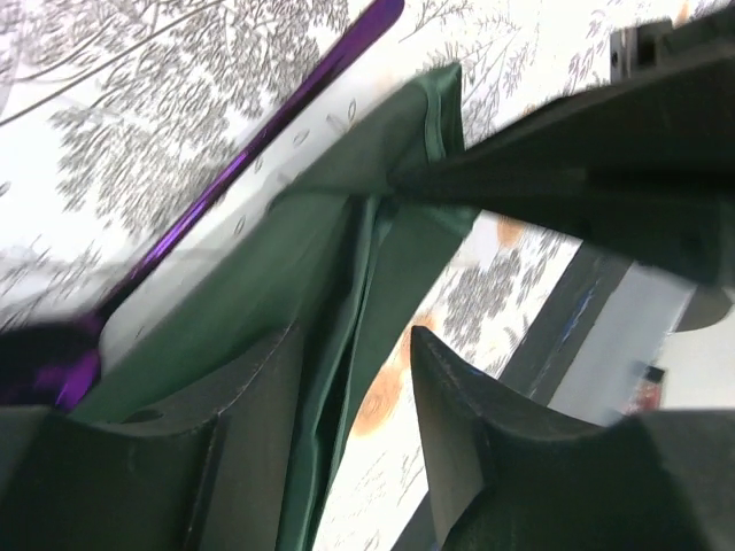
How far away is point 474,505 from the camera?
0.243ft

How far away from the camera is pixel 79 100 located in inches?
4.37

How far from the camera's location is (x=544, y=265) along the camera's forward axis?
0.339 m

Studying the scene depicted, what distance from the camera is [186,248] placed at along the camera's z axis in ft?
0.463

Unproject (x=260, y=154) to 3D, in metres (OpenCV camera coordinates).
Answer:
(-0.033, -0.042, 0.149)

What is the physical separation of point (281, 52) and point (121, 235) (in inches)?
3.02

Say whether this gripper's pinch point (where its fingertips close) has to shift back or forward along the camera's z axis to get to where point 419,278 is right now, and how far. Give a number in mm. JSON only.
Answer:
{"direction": "forward", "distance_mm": 61}

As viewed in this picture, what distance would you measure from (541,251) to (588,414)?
1.143 ft

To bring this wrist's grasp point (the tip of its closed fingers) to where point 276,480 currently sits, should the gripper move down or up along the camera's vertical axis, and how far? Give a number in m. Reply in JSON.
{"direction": "down", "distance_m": 0.036}

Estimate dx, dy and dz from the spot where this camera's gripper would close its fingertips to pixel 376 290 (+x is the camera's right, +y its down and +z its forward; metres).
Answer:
(0.009, -0.013, 0.044)

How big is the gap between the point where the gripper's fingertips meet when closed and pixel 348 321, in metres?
0.026

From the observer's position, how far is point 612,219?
0.119 metres

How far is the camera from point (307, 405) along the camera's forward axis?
172 mm

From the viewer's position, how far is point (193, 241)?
0.142 metres

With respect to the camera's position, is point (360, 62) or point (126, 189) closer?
point (126, 189)

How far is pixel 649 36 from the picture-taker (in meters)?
0.149

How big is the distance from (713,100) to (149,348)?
15.1cm

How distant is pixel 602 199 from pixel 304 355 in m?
0.114

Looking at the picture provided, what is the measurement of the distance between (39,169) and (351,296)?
107 millimetres

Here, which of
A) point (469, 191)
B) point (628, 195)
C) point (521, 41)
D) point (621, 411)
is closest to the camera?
point (628, 195)

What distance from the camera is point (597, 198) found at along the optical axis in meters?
0.121

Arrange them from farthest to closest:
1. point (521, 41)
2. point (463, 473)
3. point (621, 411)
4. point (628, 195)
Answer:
point (621, 411) → point (521, 41) → point (628, 195) → point (463, 473)

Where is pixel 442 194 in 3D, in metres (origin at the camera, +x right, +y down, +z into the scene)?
(0.031, -0.031, 0.163)

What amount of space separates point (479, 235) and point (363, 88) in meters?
0.121

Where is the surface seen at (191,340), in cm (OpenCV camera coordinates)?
(-5.2, 1.9, 13.9)

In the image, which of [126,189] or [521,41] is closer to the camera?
[126,189]

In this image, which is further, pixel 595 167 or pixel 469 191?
pixel 469 191
